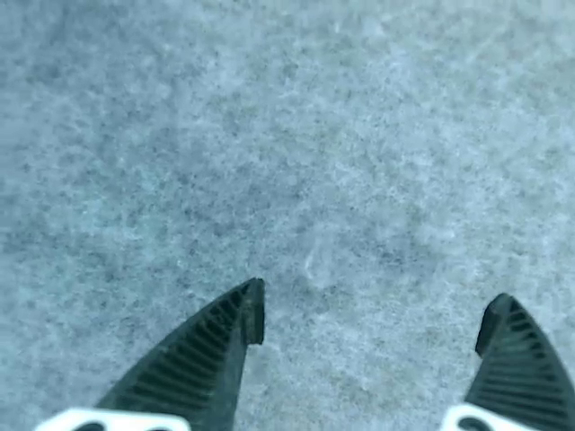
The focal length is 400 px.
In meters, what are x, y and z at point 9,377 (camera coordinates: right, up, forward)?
(-0.091, -0.051, 0.127)

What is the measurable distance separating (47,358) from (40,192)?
53 millimetres

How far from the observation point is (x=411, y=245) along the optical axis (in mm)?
134

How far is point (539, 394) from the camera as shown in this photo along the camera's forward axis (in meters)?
0.076

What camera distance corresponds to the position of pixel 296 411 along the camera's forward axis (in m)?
0.132

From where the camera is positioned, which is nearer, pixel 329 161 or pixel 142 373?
pixel 142 373

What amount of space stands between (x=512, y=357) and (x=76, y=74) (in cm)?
14.6

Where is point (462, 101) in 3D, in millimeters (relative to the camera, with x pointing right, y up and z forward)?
(56, 39, 137)

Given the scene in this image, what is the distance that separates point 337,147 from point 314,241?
1.26 inches

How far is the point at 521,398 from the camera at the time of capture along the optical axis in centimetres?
7.5

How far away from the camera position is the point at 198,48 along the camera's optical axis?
0.437ft

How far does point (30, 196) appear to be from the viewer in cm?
13.0

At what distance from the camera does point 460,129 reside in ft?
0.447

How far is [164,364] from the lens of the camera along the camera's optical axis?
8.8 centimetres

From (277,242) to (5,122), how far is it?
0.095 meters

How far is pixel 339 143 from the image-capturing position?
13.4cm

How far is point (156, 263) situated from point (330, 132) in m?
0.071

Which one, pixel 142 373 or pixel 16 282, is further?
pixel 16 282

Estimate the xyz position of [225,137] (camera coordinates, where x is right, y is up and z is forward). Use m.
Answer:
(-0.023, 0.026, 0.132)

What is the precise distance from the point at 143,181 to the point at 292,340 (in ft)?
0.232
